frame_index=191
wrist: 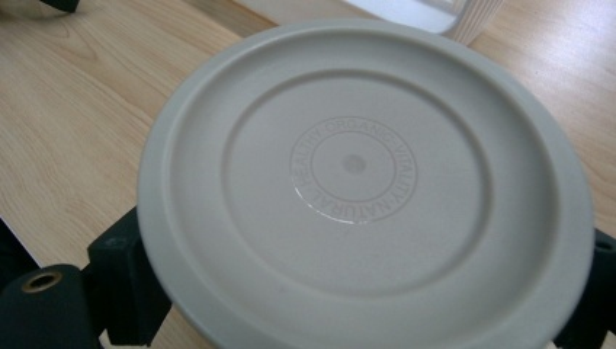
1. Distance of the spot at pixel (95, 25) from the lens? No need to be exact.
Around 0.25 m
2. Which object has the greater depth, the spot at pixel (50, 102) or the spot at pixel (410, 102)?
The spot at pixel (50, 102)
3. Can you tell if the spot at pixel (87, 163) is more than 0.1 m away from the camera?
Yep
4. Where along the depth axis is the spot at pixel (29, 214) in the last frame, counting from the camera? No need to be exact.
Around 0.16 m
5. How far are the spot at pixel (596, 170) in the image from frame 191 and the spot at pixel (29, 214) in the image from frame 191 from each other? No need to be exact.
Around 0.31 m
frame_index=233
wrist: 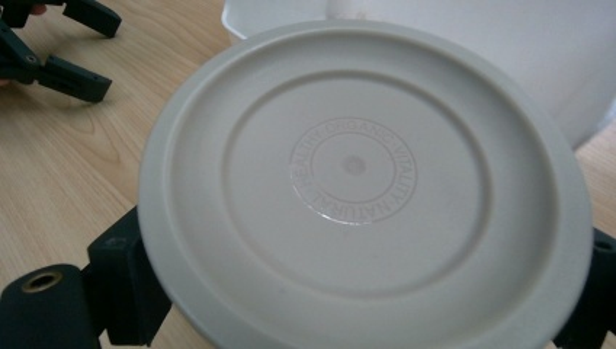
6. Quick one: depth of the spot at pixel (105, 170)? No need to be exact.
Around 0.21 m
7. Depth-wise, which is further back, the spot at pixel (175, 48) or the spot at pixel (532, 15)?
The spot at pixel (175, 48)
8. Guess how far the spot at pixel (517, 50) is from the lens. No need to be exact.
Around 0.22 m
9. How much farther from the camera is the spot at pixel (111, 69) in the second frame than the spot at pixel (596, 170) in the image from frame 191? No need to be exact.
0.09 m
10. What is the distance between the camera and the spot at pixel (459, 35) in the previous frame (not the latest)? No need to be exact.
Around 0.18 m
